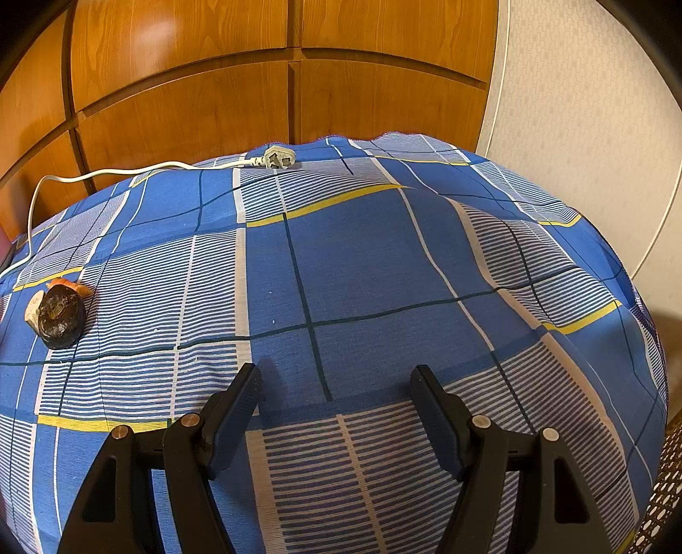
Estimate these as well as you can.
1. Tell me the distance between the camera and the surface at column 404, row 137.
0.381 meters
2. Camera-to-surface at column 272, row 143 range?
0.359 meters
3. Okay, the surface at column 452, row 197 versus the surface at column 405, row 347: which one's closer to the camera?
the surface at column 405, row 347
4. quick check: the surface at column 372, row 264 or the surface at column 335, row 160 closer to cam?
the surface at column 372, row 264
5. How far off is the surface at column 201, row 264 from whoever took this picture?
0.169 meters
